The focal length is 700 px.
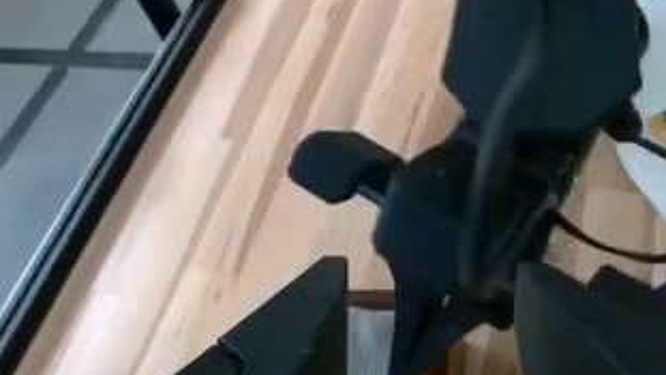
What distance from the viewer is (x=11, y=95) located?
2.263m

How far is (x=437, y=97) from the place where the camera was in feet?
1.776

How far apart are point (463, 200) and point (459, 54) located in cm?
5.5

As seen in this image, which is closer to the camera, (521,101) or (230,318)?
(521,101)

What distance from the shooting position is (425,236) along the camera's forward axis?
10.35 inches

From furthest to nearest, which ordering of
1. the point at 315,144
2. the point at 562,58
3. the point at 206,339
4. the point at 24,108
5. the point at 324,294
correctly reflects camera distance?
the point at 24,108
the point at 206,339
the point at 315,144
the point at 562,58
the point at 324,294

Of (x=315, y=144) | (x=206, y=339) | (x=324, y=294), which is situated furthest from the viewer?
(x=206, y=339)

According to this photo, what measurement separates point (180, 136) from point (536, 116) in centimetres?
42.6

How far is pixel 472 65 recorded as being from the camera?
0.230 meters

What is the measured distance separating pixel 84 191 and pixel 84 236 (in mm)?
38

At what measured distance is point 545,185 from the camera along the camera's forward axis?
0.260 m

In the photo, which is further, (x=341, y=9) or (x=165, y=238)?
(x=341, y=9)

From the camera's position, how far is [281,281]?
48.3 cm

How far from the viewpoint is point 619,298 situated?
0.306 metres

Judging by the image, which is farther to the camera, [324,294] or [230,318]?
[230,318]

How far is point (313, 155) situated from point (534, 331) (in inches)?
9.76

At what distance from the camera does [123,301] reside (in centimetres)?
51.4

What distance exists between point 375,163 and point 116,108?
6.125 ft

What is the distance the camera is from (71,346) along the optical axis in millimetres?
504

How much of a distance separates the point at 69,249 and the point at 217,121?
0.514 ft

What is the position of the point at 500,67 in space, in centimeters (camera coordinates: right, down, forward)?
(5.5, -4.0, 22.5)

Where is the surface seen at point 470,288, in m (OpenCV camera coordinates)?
(0.052, 0.038, 0.259)

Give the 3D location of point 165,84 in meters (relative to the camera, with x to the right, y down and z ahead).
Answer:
(-0.150, -0.093, 0.638)
